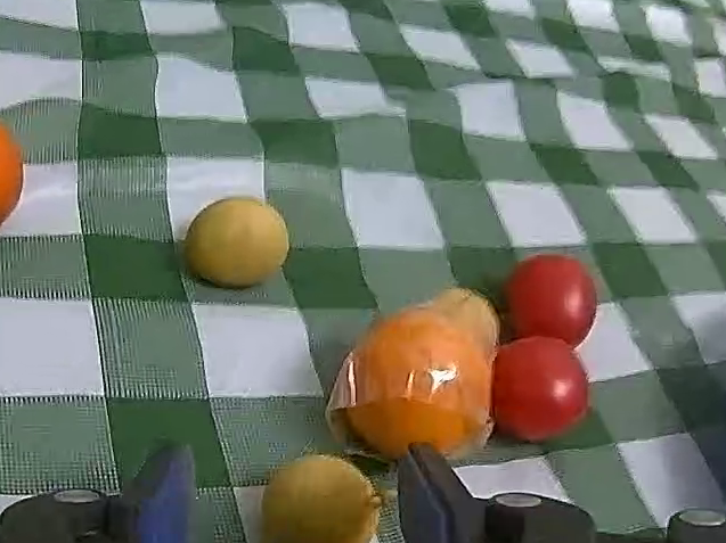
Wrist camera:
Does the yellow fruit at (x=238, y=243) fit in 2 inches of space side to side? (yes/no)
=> Yes.
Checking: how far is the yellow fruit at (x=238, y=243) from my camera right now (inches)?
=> About 9.5 inches.
